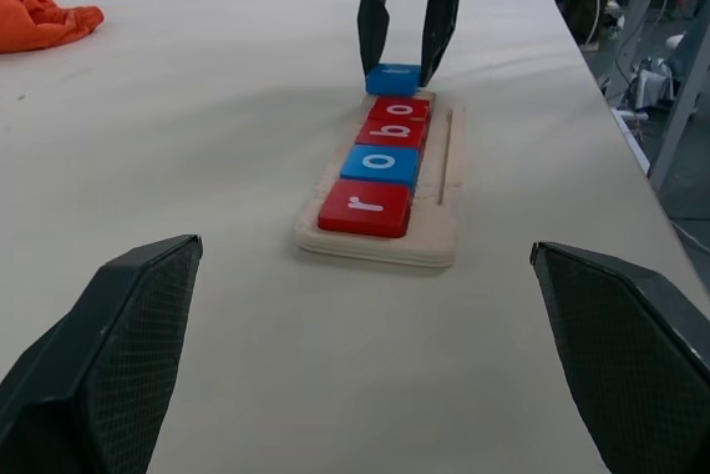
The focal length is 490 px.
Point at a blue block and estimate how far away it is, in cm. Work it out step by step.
Position in the image: (370, 162)
Opposite edges: (347, 159), (418, 169)
Size in pixels = √((418 − 347)² + (169 − 159)²) = 72 px
Actual size ≈ 3.2 cm
Distance = focal length × actual size ÷ size in pixels = 490 × 3.2 ÷ 72 = 21.8 cm
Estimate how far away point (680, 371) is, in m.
0.060
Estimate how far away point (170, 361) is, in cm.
8.3
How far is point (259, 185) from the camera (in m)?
0.230
